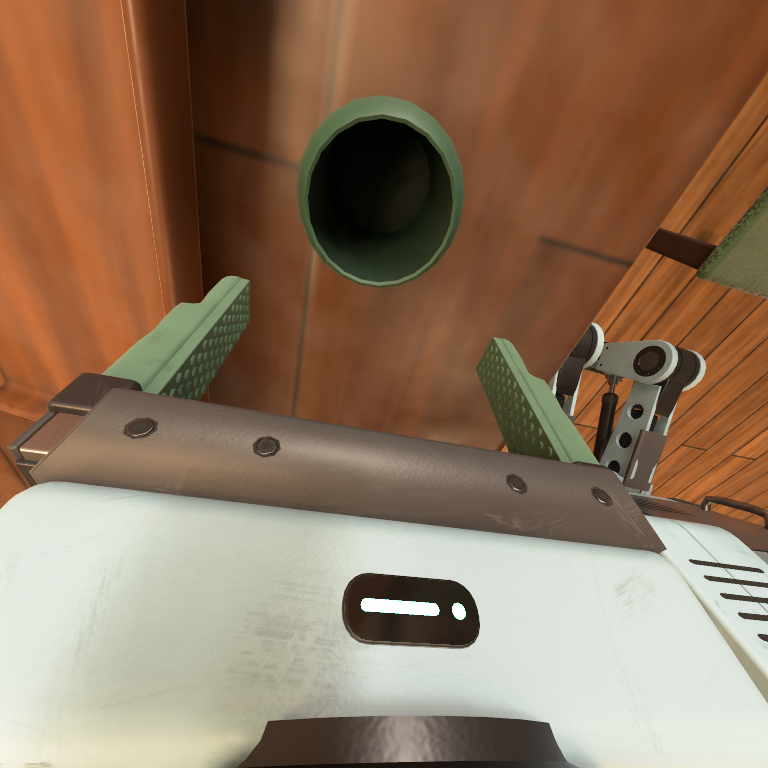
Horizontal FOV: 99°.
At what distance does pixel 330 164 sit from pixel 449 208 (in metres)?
0.09

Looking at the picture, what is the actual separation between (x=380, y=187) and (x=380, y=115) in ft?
0.33

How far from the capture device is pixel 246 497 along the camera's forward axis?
50 millimetres

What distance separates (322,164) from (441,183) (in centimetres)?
5.5

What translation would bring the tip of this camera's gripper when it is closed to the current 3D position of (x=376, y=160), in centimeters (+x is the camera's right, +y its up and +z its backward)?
(0.0, 9.9, -2.9)

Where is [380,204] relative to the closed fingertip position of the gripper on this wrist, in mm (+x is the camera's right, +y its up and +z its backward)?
(2, 81, -42)

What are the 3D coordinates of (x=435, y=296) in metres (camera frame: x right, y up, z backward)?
(0.037, 0.062, -0.231)

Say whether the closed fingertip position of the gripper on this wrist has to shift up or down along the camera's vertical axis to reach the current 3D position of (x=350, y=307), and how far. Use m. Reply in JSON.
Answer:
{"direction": "up", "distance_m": 0.030}

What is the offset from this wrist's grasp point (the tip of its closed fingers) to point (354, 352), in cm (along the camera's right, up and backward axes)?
(-1.9, 0.0, -10.8)

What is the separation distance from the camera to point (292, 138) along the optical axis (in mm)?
176

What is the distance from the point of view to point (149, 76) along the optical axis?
0.11 metres

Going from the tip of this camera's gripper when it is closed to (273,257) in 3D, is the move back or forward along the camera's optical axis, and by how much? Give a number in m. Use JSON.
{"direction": "forward", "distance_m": 0.063}

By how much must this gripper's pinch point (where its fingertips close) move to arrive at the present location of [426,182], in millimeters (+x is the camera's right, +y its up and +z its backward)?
(29, 90, -36)

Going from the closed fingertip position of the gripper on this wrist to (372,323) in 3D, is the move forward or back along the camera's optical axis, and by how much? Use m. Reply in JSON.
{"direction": "forward", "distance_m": 0.093}

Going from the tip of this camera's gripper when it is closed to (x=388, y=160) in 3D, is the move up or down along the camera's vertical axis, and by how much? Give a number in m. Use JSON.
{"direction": "up", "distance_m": 0.099}

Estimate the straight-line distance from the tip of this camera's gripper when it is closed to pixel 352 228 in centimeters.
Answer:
8.0

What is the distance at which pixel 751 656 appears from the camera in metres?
0.19

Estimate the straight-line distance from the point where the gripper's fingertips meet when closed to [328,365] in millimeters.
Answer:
123

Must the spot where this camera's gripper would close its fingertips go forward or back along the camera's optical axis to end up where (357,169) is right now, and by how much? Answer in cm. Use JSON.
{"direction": "forward", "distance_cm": 3.2}

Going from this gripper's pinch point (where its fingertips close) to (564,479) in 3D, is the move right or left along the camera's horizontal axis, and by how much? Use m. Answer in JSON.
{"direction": "right", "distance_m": 0.045}
